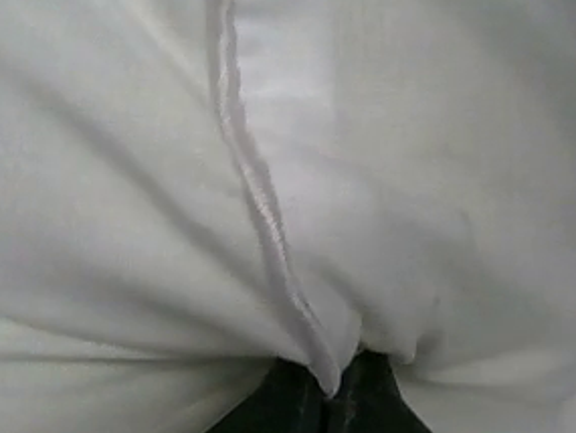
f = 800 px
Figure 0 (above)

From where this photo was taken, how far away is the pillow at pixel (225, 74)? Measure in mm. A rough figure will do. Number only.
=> 134
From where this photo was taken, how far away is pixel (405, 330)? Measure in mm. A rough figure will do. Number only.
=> 132
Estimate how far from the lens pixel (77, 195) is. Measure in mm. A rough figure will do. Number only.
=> 134
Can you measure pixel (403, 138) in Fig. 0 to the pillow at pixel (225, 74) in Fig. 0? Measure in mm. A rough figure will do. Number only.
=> 31
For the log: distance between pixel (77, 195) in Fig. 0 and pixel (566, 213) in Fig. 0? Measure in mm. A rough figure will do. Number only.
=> 89
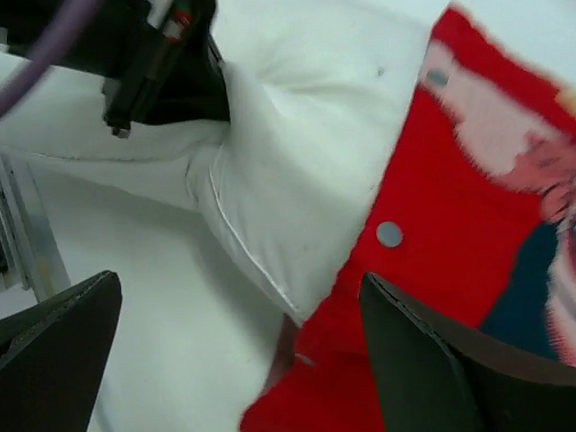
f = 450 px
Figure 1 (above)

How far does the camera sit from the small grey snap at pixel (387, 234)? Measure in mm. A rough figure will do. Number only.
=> 266
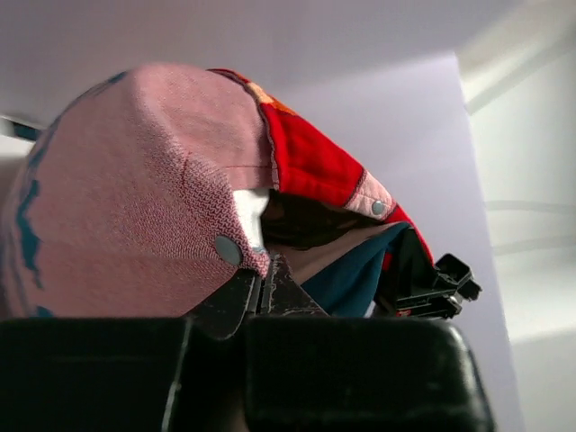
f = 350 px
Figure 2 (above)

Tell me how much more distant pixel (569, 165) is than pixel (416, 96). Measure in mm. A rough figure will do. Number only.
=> 680
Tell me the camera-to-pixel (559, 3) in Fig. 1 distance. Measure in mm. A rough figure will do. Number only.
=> 567
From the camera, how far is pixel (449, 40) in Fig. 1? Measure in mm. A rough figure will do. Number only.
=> 327
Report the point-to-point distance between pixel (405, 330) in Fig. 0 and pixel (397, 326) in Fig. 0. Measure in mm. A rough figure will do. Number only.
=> 2
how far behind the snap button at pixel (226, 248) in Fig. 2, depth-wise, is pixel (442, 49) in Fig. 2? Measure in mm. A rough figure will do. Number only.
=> 645
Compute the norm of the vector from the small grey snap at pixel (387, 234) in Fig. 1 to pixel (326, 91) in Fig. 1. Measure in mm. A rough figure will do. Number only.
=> 109
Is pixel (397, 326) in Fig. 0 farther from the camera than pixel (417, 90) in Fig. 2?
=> No
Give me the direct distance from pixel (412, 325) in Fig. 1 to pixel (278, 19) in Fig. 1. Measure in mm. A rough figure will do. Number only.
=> 315
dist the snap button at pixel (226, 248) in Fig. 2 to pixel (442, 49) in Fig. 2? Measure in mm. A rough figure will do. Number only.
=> 839
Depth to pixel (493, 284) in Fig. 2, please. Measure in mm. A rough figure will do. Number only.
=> 834
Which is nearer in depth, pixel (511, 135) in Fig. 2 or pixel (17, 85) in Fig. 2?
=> pixel (17, 85) in Fig. 2
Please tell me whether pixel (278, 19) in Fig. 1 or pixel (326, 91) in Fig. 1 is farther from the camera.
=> pixel (278, 19) in Fig. 1
